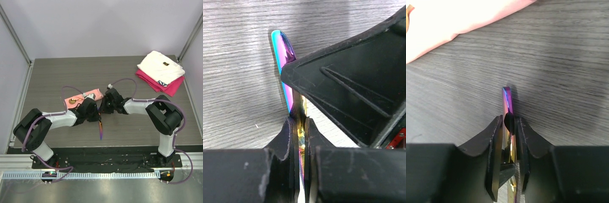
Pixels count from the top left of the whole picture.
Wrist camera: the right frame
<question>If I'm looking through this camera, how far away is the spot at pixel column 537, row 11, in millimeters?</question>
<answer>111 mm</answer>
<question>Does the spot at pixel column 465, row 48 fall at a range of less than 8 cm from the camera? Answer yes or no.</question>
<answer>no</answer>
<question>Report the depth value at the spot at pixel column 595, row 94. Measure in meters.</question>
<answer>0.11 m</answer>
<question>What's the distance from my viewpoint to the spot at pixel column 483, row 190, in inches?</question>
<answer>3 in</answer>
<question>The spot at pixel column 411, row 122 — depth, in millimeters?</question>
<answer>315 mm</answer>
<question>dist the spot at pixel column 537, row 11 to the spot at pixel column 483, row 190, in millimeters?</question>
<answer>111 mm</answer>
